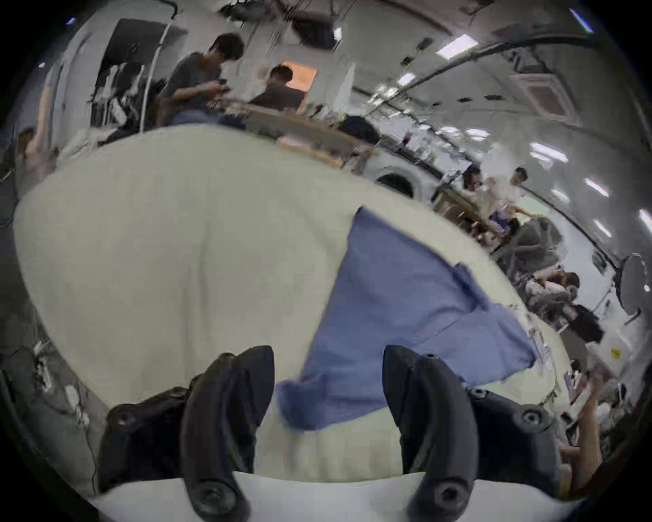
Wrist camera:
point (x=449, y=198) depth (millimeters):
1321
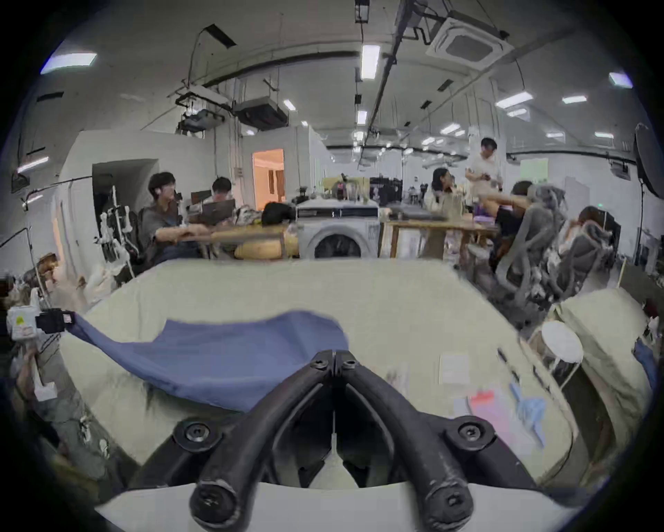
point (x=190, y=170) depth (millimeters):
4219
